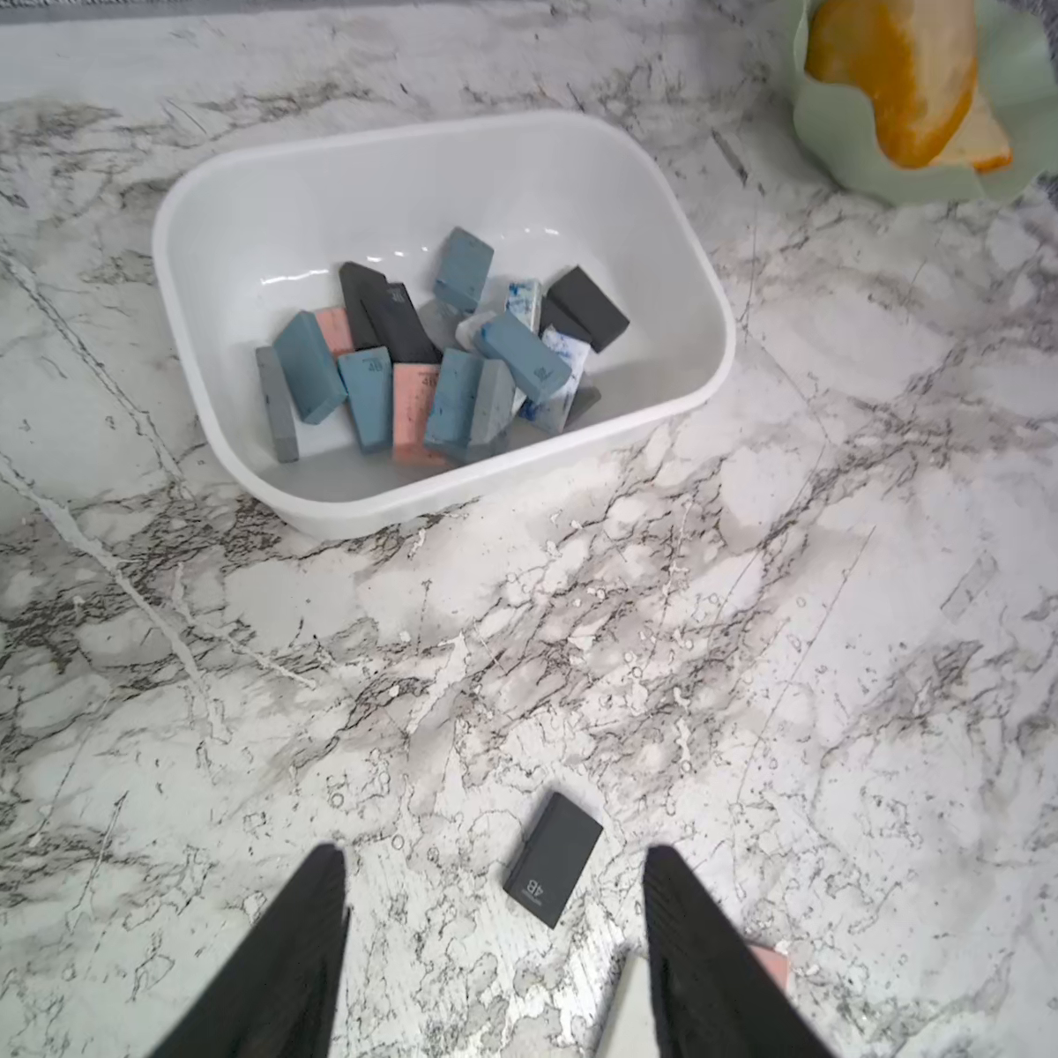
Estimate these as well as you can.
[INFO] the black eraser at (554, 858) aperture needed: 2.7 centimetres.
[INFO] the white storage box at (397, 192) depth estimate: 29.3 centimetres.
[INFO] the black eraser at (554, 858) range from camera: 25.1 centimetres.
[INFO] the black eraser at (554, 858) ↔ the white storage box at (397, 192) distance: 29.9 centimetres.
